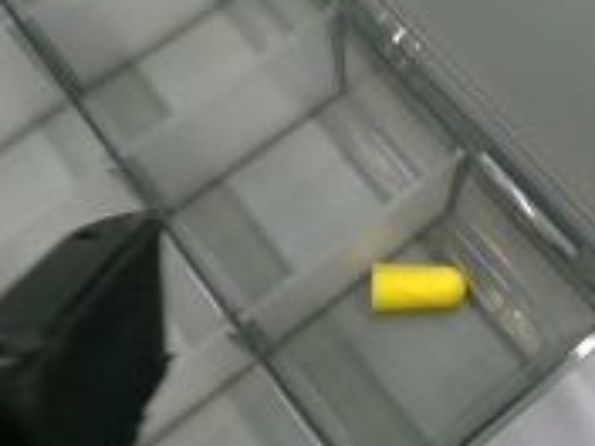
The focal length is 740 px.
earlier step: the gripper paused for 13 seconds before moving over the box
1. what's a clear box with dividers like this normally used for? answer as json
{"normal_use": "sorting and storing small items in separate compartments"}
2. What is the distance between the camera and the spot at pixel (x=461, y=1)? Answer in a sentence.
The camera depth at the spot at pixel (x=461, y=1) is 217 millimetres.
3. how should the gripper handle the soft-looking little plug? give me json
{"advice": "pinch it gently around the sides so it doesn't get squashed, then lift it straight up clear of the dividers"}
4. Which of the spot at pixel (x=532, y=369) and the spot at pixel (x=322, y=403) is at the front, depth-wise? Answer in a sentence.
Between the spot at pixel (x=532, y=369) and the spot at pixel (x=322, y=403), the lens is nearest to the spot at pixel (x=532, y=369).
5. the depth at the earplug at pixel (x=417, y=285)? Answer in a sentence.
The earplug at pixel (x=417, y=285) is at a depth of 187 millimetres.
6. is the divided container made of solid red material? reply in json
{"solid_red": false, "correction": "the divided container is clear and see-through"}
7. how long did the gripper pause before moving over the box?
it paused for 13 seconds.
